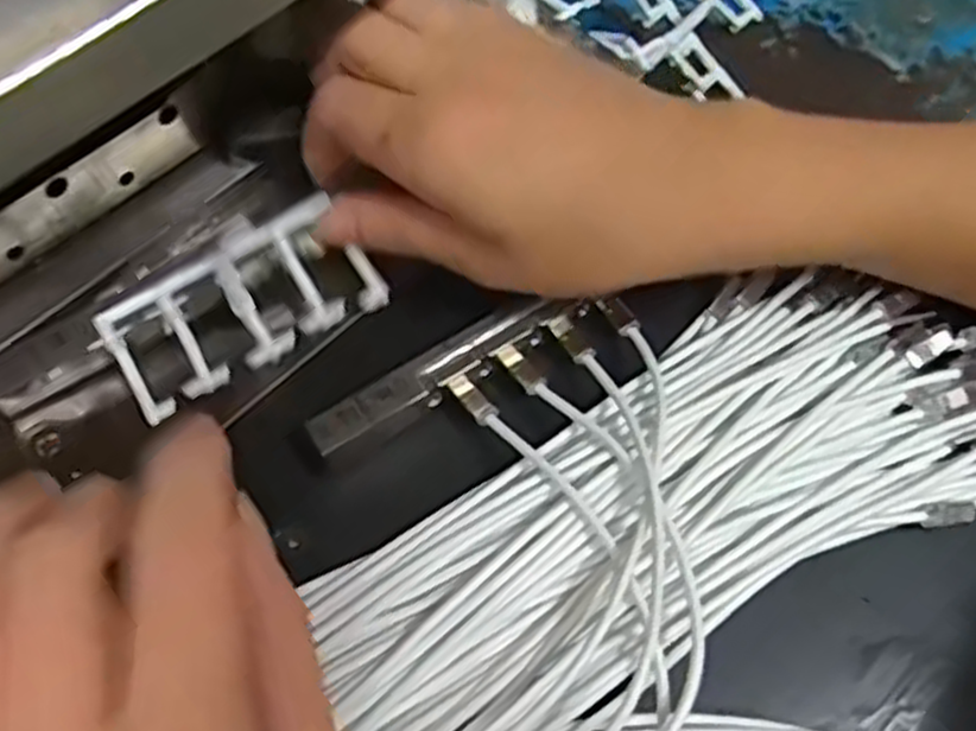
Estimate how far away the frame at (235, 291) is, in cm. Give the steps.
Endpoints: (124, 378), (363, 252)
Actual size: about 9.7 cm
Apparent size = sqrt((363 - 124)^2 + (378 - 252)^2) = 270 px
Focal length: about 910 px
Depth = focal length * actual size / apparent size = 910 * 9.7 / 270 = 32.7 cm
